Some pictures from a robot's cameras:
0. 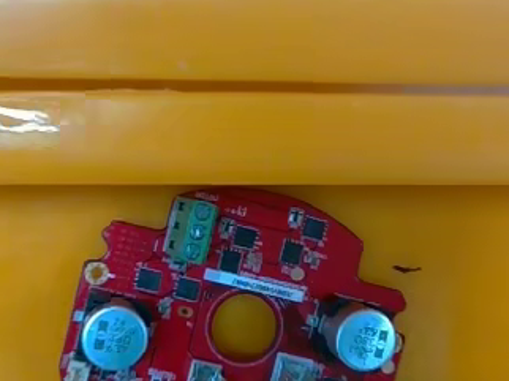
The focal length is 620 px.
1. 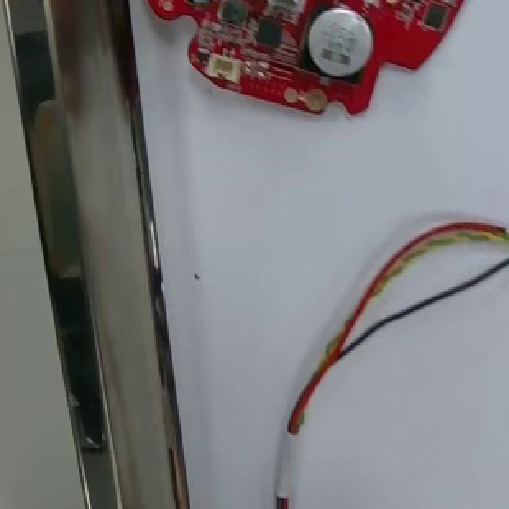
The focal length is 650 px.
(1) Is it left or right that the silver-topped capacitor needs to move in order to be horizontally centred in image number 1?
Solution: left
